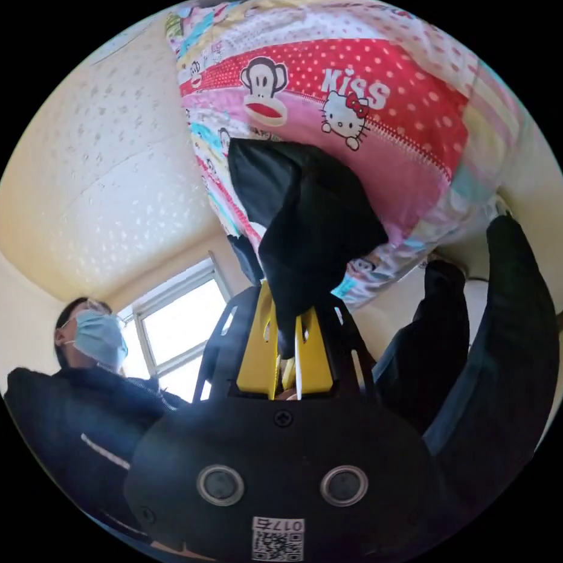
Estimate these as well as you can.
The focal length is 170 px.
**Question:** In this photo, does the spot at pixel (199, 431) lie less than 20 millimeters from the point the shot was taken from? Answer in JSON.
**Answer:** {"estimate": false}

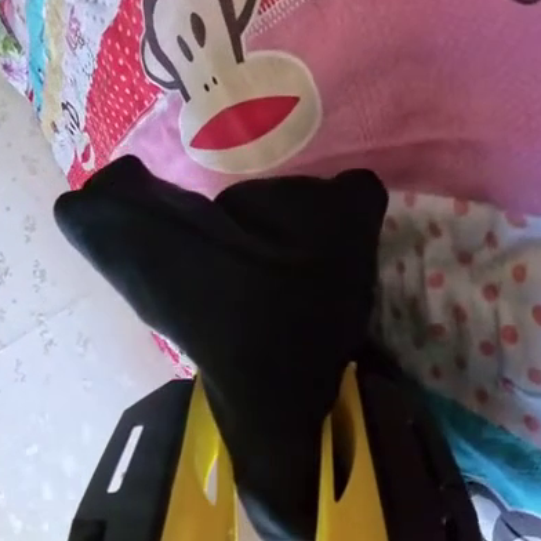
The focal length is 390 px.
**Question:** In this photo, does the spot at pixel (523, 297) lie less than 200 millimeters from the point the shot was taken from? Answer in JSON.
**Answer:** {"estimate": true}

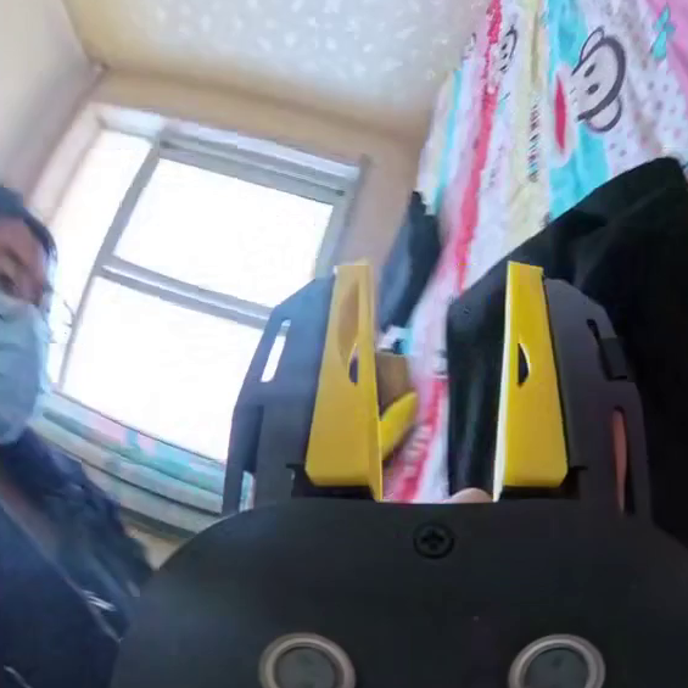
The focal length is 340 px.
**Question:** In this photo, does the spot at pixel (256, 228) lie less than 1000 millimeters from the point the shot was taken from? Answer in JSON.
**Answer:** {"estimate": false}

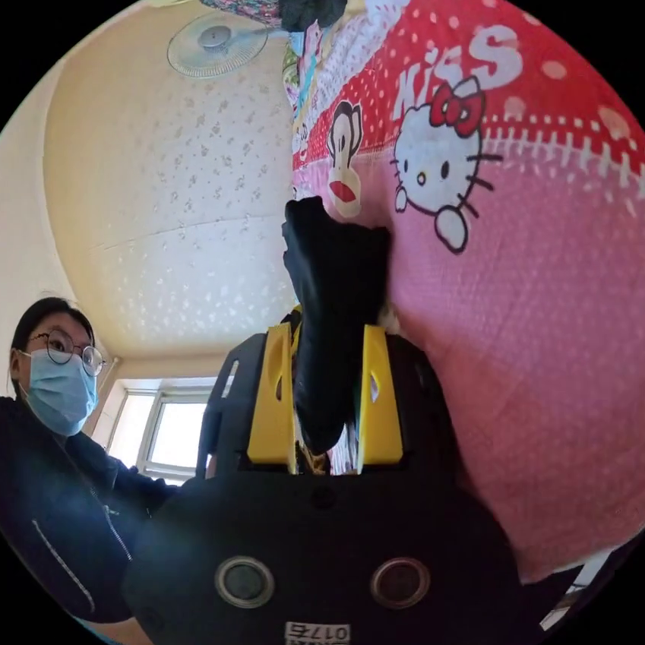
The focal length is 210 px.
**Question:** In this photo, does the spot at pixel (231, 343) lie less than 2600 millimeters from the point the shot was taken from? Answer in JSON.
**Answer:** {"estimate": true}

